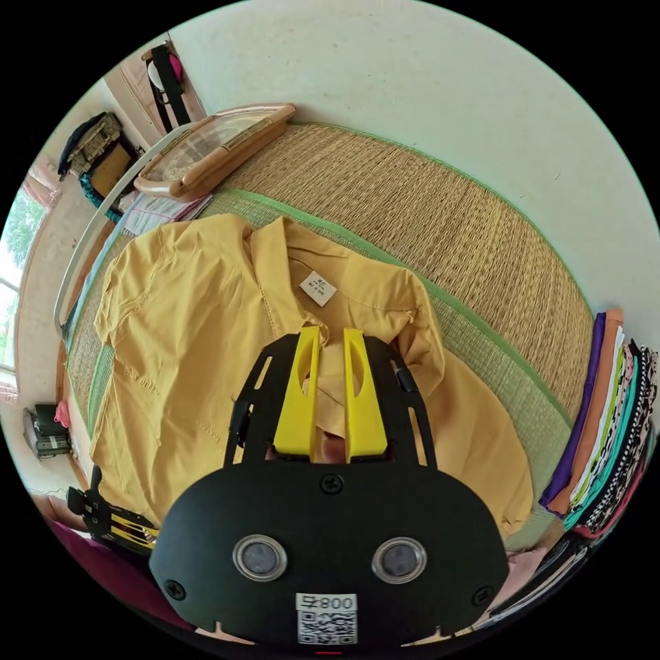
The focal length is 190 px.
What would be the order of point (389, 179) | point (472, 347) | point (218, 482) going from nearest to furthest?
point (218, 482) → point (472, 347) → point (389, 179)

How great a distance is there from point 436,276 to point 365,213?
0.444 ft

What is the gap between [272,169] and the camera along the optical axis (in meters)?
0.281

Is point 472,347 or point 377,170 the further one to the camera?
point 377,170

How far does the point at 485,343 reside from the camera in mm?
211

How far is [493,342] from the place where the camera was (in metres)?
0.210

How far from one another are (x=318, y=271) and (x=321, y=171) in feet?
0.707

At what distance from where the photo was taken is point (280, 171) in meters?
0.278

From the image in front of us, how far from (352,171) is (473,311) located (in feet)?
0.982

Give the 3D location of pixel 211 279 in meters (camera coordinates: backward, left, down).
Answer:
(-0.219, 0.159, -0.074)

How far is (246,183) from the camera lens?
281 millimetres

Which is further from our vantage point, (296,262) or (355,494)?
(296,262)

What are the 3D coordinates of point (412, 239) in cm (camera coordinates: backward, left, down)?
(-23.9, -11.2, -13.5)

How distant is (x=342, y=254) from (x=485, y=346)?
8.76 inches

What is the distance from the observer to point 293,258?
9.19 inches

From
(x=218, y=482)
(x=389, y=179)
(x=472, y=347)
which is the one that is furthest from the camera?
(x=389, y=179)

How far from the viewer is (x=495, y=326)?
215 mm

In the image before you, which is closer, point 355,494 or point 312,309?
point 355,494

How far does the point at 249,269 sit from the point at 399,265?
7.48 inches

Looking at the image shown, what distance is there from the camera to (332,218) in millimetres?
252

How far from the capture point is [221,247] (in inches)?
8.74

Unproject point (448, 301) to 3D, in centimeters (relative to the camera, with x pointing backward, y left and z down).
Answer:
(-22.1, -14.9, -4.4)

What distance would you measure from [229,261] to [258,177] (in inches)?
8.40
